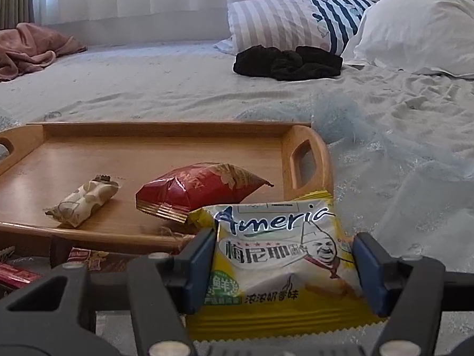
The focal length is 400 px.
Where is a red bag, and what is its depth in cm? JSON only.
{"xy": [195, 184], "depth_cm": 26.4}
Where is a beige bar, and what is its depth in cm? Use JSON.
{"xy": [84, 200], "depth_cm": 26.8}
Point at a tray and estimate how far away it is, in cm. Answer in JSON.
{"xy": [163, 149], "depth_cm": 41.1}
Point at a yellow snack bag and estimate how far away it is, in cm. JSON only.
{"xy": [280, 255], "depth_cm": 13.5}
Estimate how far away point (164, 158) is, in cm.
38.6
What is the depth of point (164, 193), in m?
0.261
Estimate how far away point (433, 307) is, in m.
0.070
